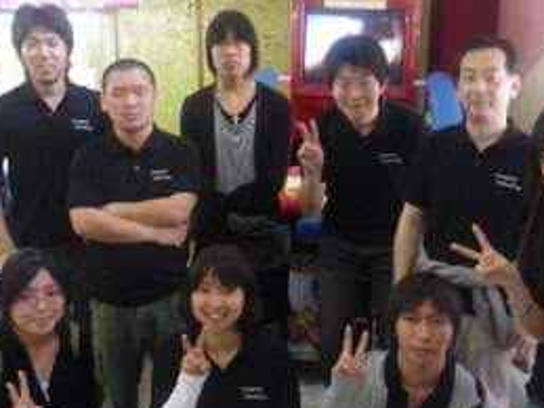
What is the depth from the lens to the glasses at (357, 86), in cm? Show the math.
Edge pixels: (331, 86), (380, 85)
Real span across the line of sight ≈ 14.9 cm
Apparent span = sqrt((380 - 331)^2 + (86 - 85)^2) = 49 px
Focal length ≈ 730 px
Depth = focal length * real span / apparent span = 730 * 14.9 / 49 = 222.0 cm
